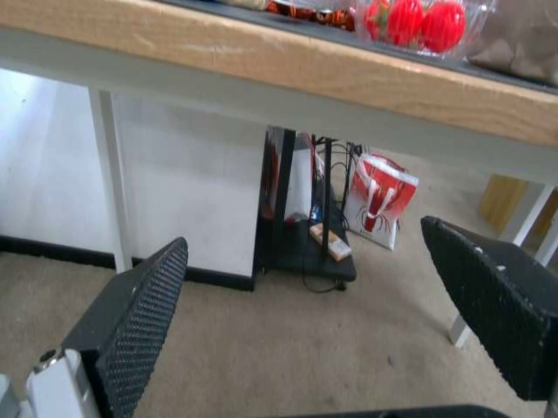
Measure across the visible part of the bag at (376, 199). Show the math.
True size ~ 26.8 cm
Opposite edges: (349, 189), (403, 209)
Size in the image = sqrt((403 - 349)**2 + (209 - 189)**2) = 58 px
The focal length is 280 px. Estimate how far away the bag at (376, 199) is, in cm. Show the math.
Depth = focal length * true size / size in the image = 280 * 26.8 / 58 = 129.4 cm
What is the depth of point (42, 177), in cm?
89.2
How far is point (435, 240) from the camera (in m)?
0.11
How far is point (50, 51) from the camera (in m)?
0.17
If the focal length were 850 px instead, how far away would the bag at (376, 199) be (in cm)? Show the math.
Depth = focal length * true size / size in the image = 850 * 26.8 / 58 = 392.8 cm
